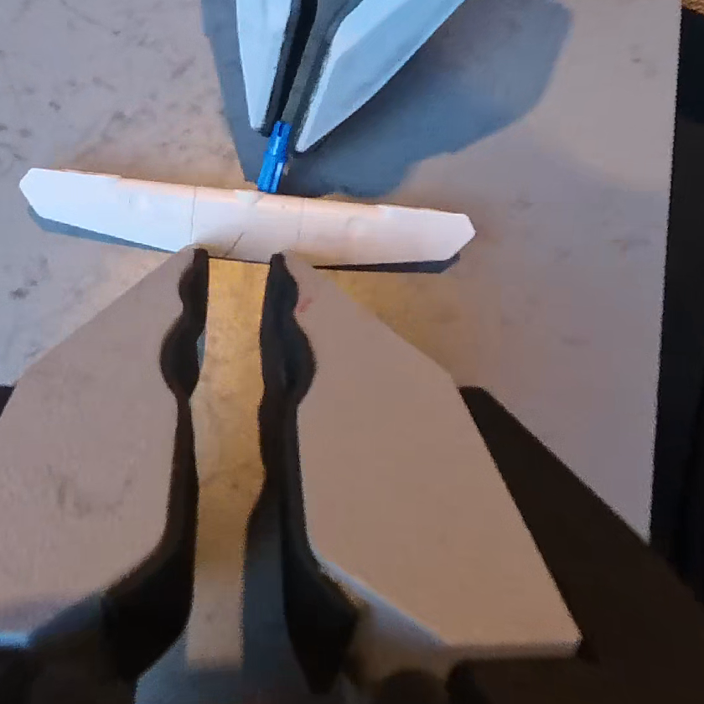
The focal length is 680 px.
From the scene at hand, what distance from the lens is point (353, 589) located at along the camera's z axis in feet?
0.230

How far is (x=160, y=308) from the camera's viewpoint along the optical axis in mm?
107

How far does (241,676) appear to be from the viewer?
136 millimetres

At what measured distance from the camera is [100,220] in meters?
0.142

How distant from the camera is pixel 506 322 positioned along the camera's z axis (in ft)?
0.534

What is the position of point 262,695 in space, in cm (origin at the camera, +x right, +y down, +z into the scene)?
(-1.9, 6.8, 13.7)

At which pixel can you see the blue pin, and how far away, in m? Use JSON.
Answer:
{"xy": [276, 157], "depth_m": 0.144}

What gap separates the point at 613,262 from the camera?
171mm

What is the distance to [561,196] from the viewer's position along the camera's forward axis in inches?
6.77

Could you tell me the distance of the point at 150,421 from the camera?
0.283ft
